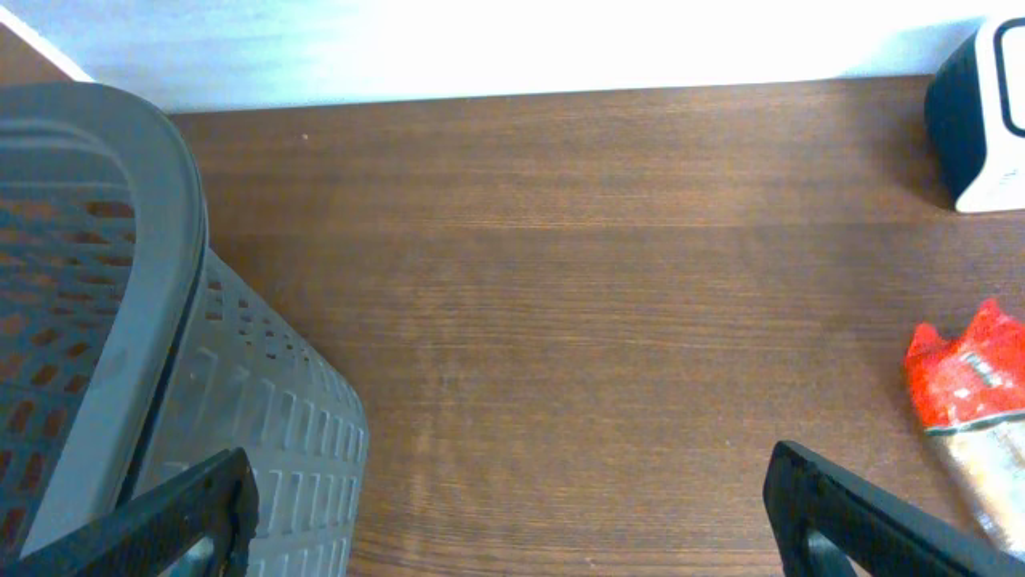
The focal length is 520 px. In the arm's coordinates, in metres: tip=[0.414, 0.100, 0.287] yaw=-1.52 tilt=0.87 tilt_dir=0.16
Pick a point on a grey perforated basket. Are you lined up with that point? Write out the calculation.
Grey perforated basket: at (157, 369)
Going straight down, the gripper lands at: (566, 505)
Offset right in the image ~ -0.099 m
Offset up in the image ~ 0.028 m
Image right, in the arm's axes = (cos(yaw), sin(yaw)) = (cos(-1.52), sin(-1.52)) = (0.051, -0.999)
Image up, in the arm's axes = (-sin(yaw), cos(yaw)) = (0.999, 0.051)
Move = offset right * image right + offset up * image up = -0.099 * (0.051, -0.999) + 0.028 * (0.999, 0.051) = (0.023, 0.100) m
Target = tip + move = (0.414, 0.100) + (0.023, 0.100) = (0.437, 0.200) m
Length of the move = sqrt(0.023**2 + 0.100**2) = 0.103 m
Lined up (within 0.02 m)? 0.103 >= 0.02, so no
